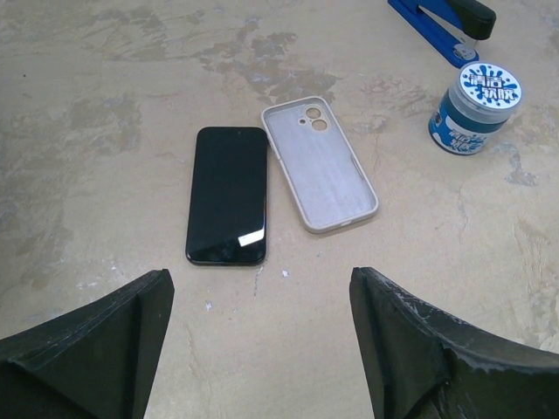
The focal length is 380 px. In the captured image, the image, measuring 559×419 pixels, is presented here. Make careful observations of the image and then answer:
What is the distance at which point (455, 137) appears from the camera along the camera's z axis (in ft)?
1.234

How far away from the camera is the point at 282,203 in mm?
361

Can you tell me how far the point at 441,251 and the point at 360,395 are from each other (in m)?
0.149

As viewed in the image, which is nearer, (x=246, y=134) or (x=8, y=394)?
(x=8, y=394)

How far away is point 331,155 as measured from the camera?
0.386m

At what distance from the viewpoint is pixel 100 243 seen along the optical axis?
33.4 cm

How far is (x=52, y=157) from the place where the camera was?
1.223 ft

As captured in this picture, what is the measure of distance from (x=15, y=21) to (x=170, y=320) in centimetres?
42.7

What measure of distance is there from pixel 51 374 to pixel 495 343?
88 mm

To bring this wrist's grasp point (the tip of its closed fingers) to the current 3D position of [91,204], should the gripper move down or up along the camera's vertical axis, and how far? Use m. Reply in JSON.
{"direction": "up", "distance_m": 0.031}

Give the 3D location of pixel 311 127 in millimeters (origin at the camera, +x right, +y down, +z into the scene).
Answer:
(34, -87, 401)

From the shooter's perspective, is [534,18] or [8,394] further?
[534,18]

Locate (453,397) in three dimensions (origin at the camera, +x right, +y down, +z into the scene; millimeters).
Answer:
(32, 34, 67)

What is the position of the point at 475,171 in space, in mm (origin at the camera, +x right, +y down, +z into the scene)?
(204, -40, 388)

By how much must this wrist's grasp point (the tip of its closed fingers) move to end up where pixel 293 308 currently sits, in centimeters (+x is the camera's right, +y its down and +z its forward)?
(1.8, 5.7, 16.8)

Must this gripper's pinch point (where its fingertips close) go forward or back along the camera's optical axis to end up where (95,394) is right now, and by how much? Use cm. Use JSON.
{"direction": "back", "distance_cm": 6.0}

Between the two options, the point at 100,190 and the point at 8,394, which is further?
the point at 100,190

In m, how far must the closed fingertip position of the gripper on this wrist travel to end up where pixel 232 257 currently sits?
0.183

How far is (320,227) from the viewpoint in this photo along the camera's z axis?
34.1cm

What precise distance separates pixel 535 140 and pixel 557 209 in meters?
0.087

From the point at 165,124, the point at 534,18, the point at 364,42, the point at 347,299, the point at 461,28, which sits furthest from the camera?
the point at 534,18

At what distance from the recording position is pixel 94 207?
0.350m

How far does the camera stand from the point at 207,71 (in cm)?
43.6

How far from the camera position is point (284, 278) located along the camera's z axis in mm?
327

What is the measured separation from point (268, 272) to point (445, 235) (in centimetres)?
17.1

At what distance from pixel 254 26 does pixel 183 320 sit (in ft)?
1.200

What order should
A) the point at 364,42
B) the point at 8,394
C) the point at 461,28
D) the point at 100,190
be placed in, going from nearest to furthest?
the point at 8,394, the point at 100,190, the point at 461,28, the point at 364,42
